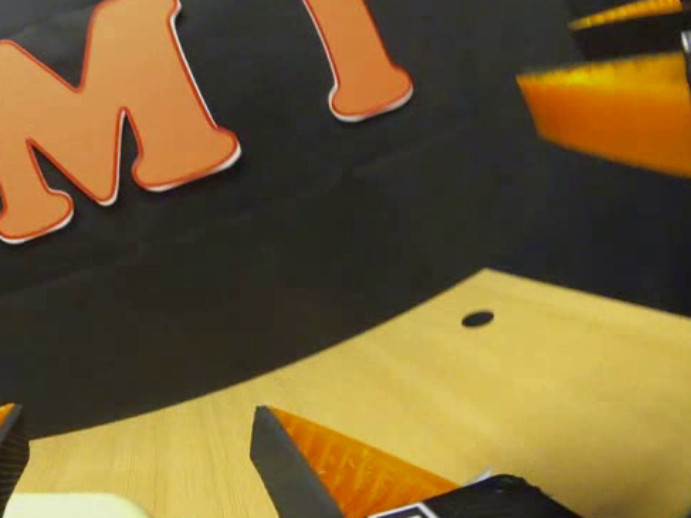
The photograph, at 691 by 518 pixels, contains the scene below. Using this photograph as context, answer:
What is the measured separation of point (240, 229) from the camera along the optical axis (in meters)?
0.687

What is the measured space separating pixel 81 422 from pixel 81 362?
0.150 metres

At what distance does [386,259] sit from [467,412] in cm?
35.6

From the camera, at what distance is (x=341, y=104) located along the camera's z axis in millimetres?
698

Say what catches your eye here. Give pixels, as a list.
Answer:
- table [578,408]

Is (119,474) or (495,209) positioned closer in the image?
(119,474)

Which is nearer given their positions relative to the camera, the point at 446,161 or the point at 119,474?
the point at 119,474

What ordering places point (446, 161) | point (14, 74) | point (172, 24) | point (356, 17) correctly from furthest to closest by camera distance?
point (446, 161)
point (356, 17)
point (172, 24)
point (14, 74)

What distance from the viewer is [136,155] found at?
1.889ft

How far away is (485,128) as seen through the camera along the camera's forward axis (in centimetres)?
84.8

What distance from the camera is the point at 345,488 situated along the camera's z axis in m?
0.109

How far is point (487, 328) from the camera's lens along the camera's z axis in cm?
68.8

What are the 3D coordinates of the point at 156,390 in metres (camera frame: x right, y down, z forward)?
(-0.302, 0.265, 0.704)

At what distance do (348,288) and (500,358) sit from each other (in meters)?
0.318

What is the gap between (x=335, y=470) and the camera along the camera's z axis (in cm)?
11.8

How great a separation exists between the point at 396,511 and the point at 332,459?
3.8cm

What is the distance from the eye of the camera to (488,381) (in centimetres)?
56.8

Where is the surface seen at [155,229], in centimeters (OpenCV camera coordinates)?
(-27.7, -4.9, 62.2)
